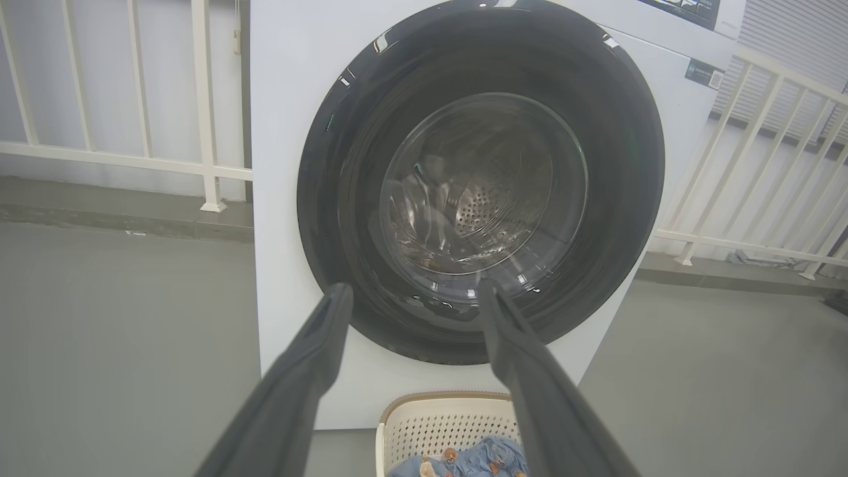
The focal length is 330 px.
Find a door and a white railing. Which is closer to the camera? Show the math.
Door: at (616, 199), depth ≈ 43.9 cm
White railing: at (133, 159), depth ≈ 103.5 cm
Comparison: 43.9 < 103.5
Closer: door
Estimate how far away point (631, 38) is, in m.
0.381
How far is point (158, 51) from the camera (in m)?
0.919
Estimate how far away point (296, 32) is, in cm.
32.1
